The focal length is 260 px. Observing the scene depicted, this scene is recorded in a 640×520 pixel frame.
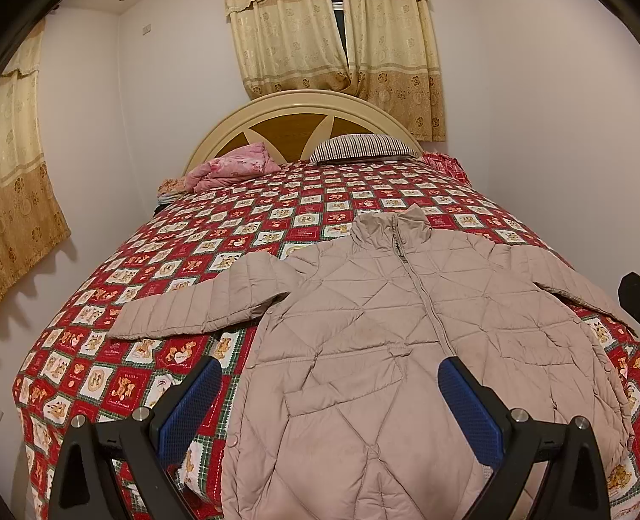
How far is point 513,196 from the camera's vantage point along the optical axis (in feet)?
4.90

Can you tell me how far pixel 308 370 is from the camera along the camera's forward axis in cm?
29.8

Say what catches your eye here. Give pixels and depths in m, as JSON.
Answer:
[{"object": "headboard", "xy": [301, 117], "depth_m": 1.632}, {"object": "beige quilted puffer jacket", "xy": [369, 330], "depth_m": 0.344}, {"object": "red patchwork quilt", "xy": [284, 211], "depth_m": 0.867}, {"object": "red cloth", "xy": [443, 162], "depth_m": 1.528}, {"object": "pink folded blanket", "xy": [233, 168], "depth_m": 1.406}, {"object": "striped pillow", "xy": [360, 147], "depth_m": 1.422}]

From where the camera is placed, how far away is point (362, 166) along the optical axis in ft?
4.57

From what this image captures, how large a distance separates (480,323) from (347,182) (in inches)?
35.97

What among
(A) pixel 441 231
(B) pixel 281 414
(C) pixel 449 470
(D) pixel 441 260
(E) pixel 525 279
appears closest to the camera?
(C) pixel 449 470

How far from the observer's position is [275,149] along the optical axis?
5.766 feet

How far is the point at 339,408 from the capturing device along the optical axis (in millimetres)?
249

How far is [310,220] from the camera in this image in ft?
2.51

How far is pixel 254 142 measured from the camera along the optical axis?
5.674 feet

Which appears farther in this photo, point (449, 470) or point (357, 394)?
point (357, 394)

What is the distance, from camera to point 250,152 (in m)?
1.57

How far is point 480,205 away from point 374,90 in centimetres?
128.7

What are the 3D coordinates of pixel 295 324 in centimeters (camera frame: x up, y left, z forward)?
(-9.4, 3.6, 37.5)

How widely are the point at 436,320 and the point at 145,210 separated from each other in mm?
2517

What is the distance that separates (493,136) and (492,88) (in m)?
0.41

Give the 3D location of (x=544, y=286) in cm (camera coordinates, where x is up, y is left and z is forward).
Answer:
(-3.8, -40.4, 34.1)
